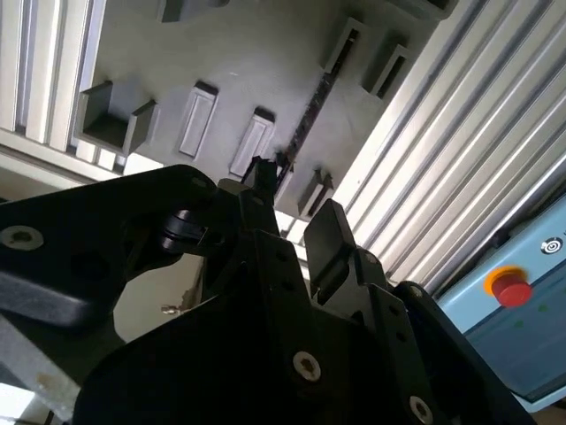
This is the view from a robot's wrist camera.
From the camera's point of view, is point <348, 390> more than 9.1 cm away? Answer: no
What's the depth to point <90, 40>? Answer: It's 25 cm away.
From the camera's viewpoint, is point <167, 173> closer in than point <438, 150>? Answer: yes
